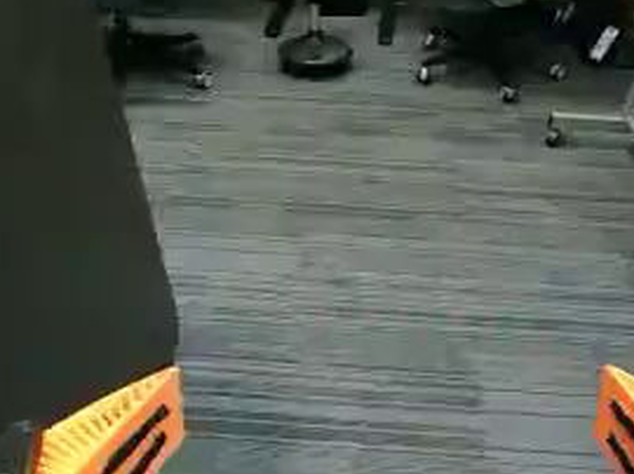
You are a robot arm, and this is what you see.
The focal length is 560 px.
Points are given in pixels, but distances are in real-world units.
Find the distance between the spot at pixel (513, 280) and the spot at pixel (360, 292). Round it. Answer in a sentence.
The direct distance between the spot at pixel (513, 280) and the spot at pixel (360, 292) works out to 0.4 m.
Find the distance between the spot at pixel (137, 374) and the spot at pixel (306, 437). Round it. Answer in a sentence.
The direct distance between the spot at pixel (137, 374) and the spot at pixel (306, 437) works out to 0.4 m.
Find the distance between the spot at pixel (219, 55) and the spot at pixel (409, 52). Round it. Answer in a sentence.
The direct distance between the spot at pixel (219, 55) and the spot at pixel (409, 52) works out to 0.9 m.
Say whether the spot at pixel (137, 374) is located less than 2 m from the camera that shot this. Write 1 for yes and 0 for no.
1
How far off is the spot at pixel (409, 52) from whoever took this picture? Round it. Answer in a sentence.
The z-distance from the camera to the spot at pixel (409, 52) is 2.6 m.
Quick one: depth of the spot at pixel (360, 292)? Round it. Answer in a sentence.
Seen from the camera, the spot at pixel (360, 292) lies at a depth of 1.4 m.
